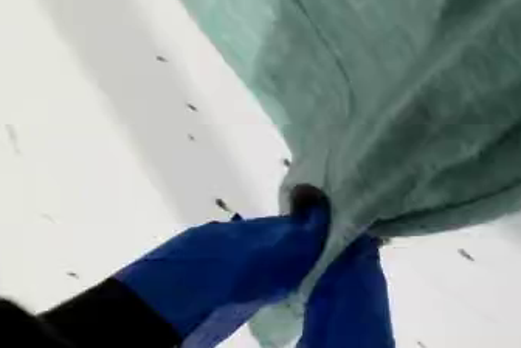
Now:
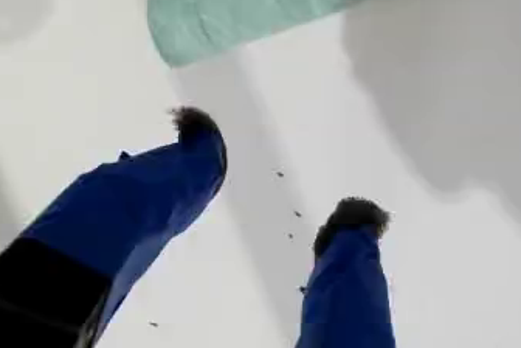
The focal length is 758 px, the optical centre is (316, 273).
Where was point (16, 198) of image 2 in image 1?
out of view
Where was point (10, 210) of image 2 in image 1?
out of view
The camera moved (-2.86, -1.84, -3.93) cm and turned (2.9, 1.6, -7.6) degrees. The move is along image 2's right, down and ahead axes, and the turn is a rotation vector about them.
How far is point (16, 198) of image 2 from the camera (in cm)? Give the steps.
Same point in image 1: out of view, so can't triangulate
Depth by eye ≈ 32.8 cm
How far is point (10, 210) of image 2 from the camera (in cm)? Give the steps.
Same point in image 1: out of view, so can't triangulate
Depth by eye ≈ 33.5 cm
